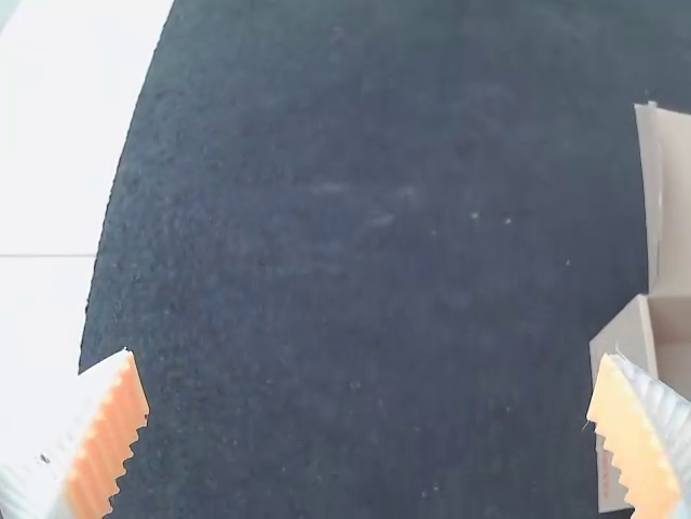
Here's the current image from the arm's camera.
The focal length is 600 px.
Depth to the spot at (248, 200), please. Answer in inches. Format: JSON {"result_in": 17}
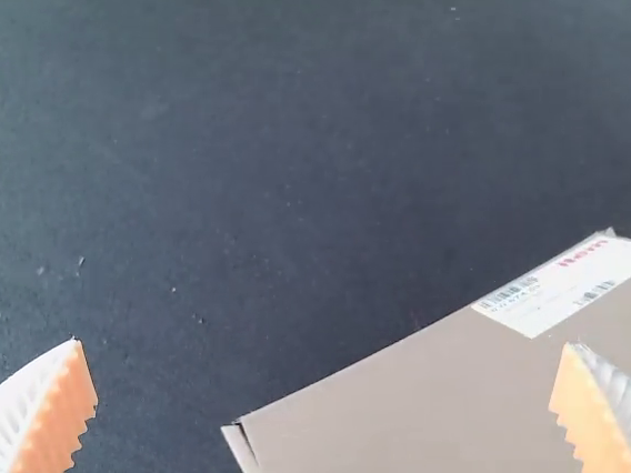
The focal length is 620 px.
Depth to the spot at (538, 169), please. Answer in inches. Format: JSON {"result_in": 14}
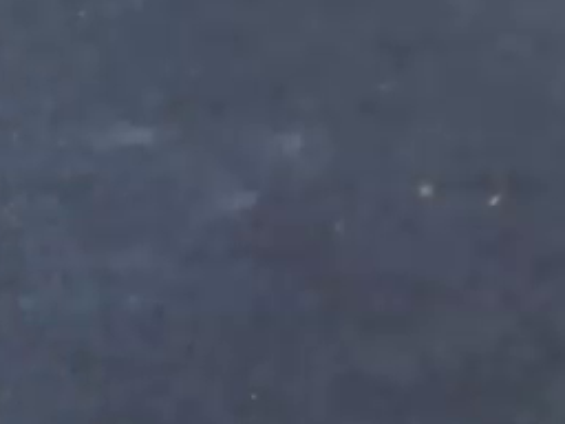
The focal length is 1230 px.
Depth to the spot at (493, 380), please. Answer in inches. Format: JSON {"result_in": 16}
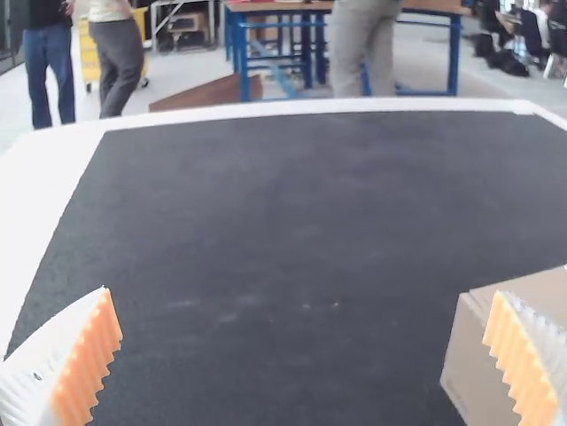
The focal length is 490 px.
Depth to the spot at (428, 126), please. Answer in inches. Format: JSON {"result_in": 36}
